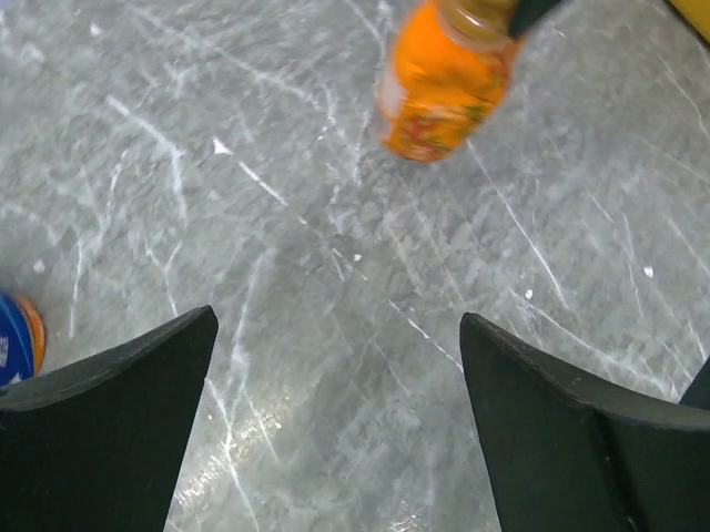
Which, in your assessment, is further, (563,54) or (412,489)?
(563,54)

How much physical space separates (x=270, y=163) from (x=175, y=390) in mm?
297

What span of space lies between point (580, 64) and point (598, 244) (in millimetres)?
198

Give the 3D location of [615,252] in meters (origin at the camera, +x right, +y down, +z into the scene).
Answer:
(0.222, -0.014, 0.366)

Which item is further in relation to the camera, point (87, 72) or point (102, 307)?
point (87, 72)

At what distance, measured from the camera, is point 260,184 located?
0.379 metres

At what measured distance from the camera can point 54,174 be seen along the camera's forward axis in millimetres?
377

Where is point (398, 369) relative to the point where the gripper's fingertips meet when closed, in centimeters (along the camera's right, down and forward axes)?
(4.0, 5.9, 18.0)

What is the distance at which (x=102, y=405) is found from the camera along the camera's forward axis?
0.084 m

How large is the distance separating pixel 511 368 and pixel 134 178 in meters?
0.373

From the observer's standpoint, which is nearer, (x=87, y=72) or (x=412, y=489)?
(x=412, y=489)

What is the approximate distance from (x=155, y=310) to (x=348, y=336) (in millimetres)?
153

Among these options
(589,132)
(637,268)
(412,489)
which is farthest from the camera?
(589,132)

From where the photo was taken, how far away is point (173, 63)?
421 mm

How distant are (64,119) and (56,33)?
0.350 ft

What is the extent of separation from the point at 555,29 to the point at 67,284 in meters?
0.523

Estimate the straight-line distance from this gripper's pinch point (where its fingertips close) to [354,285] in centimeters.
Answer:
20.1

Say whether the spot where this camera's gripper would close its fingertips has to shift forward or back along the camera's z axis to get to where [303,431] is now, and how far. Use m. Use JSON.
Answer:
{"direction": "forward", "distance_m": 0.163}

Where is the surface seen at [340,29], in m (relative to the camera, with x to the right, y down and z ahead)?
(-0.014, -0.245, 0.441)

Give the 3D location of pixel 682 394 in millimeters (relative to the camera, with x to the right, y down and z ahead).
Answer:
(252, 96, 328)

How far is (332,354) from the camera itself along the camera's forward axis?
332 mm

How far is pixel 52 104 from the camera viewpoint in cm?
40.2

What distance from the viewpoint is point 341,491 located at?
300mm

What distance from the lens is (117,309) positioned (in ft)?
1.111

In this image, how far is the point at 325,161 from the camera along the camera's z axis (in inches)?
15.28

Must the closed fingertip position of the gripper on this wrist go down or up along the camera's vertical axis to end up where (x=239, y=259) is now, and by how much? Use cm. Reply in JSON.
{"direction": "up", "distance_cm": 2.5}

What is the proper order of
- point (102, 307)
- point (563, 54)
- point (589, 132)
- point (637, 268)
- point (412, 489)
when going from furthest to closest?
point (563, 54) > point (589, 132) > point (637, 268) > point (102, 307) > point (412, 489)
